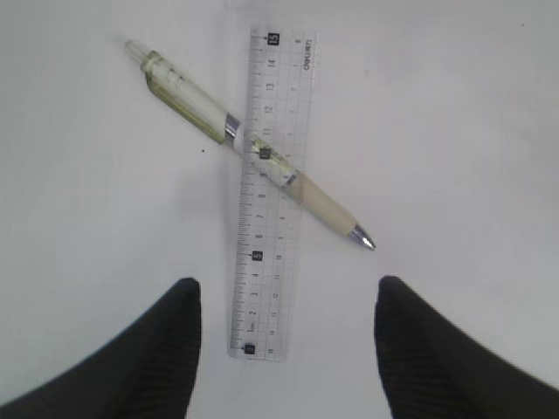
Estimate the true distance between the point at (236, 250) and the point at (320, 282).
4.6 cm.
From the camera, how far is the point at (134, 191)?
20.5 cm.
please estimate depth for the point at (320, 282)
21.7 cm.
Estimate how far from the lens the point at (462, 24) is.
20.8 cm.
